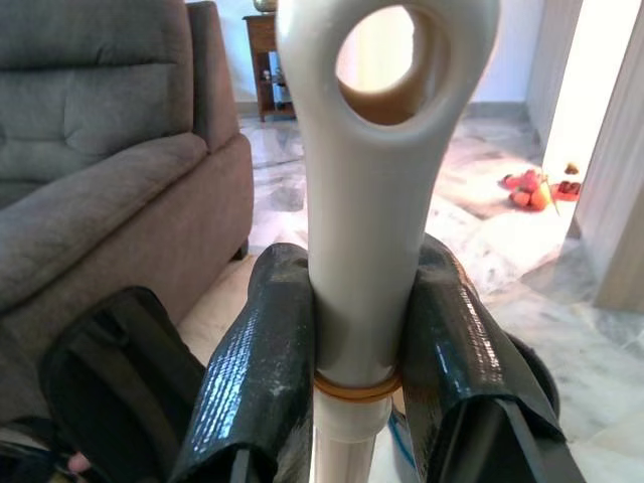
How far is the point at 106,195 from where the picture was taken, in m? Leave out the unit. 0.825
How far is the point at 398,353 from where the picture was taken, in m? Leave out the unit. 0.088
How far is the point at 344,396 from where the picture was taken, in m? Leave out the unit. 0.090
